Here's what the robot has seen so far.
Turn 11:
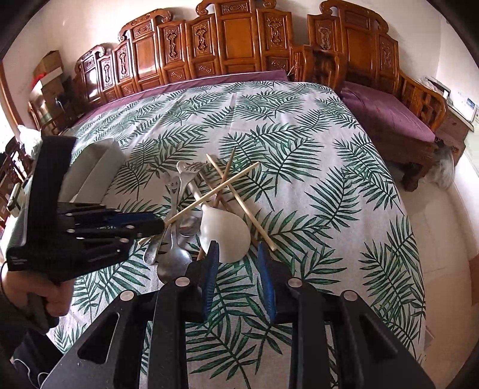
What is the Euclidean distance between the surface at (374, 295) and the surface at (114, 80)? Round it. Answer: approx. 74 inches
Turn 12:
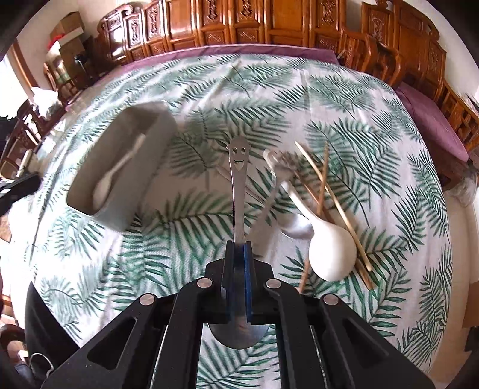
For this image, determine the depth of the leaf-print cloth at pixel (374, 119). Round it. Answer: approx. 10 inches
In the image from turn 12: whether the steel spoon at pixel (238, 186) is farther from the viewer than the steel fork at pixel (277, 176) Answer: no
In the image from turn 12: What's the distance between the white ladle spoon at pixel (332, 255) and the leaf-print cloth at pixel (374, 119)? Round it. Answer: approx. 12 inches
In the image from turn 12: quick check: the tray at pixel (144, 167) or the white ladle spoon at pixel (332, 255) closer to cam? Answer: the white ladle spoon
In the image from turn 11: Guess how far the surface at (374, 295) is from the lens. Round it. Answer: approx. 6 inches
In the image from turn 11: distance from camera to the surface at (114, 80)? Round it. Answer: approx. 41 inches
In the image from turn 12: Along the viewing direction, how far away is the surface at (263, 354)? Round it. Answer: approx. 5 inches
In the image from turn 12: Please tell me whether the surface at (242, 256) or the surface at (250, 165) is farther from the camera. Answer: the surface at (250, 165)
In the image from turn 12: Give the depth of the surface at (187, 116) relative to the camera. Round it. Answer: approx. 12 inches
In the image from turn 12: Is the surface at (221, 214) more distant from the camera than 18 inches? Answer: no
